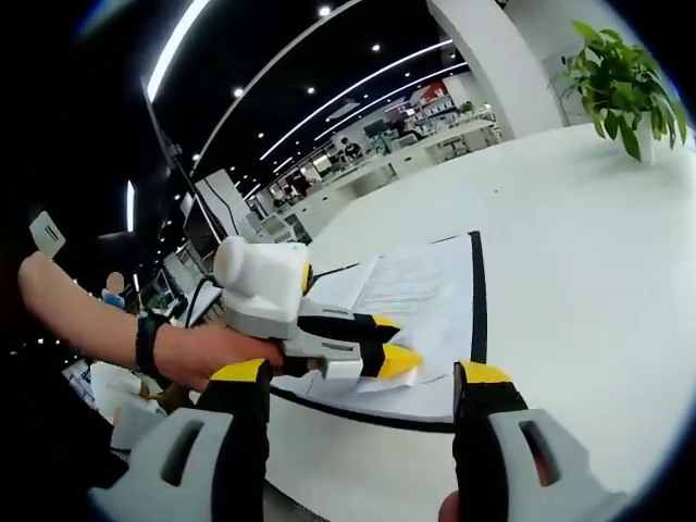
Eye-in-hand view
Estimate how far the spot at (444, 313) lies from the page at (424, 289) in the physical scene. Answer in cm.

Between the page at (424, 289) and the spot at (444, 313), the distance is 6.1 centimeters.

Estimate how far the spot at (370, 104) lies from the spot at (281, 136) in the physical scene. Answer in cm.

Between the spot at (281, 136) and the spot at (370, 104), the distance is 245.2 centimeters.

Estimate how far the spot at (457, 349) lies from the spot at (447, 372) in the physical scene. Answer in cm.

Between the spot at (447, 372) and the spot at (457, 349), the distance is 2.7 centimeters.

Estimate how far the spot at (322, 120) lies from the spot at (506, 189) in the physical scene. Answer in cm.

Between the spot at (506, 189) and the spot at (322, 120), the distance is 593.9 centimeters.

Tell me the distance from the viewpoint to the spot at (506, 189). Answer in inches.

The camera is separated from the spot at (506, 189) by 16.6 inches.

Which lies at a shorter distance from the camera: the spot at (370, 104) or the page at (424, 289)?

Of the spot at (370, 104) and the page at (424, 289), nearest the camera position is the page at (424, 289).

